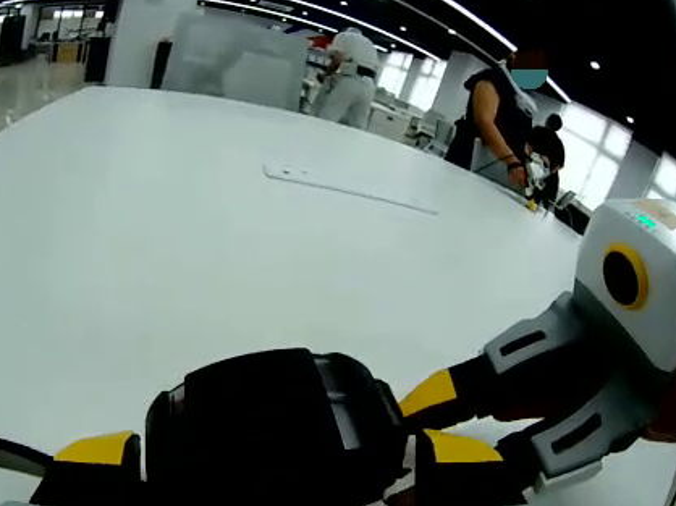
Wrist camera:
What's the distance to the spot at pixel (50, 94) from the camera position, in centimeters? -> 276.0 centimeters.
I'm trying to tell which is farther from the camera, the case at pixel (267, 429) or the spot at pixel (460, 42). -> The spot at pixel (460, 42).
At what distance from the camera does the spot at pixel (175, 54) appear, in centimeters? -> 83.5 centimeters.
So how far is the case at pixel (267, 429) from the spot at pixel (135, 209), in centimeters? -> 27.7 centimeters.
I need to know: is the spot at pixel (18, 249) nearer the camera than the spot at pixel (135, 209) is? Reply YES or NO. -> YES.
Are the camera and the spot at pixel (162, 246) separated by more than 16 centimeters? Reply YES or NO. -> YES.
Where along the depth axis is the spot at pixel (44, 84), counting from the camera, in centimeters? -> 293.9 centimeters.
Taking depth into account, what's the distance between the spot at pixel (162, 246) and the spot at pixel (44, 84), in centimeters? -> 520.1 centimeters.
